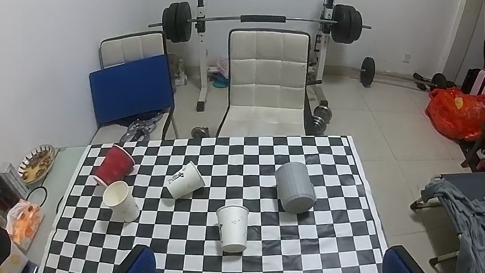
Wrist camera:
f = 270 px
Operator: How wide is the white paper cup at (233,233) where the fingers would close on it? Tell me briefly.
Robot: 62 millimeters or so.
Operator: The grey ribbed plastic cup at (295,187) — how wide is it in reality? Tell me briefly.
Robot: The grey ribbed plastic cup at (295,187): about 83 millimeters.
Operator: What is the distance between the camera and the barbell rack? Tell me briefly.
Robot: Roughly 1816 millimeters.
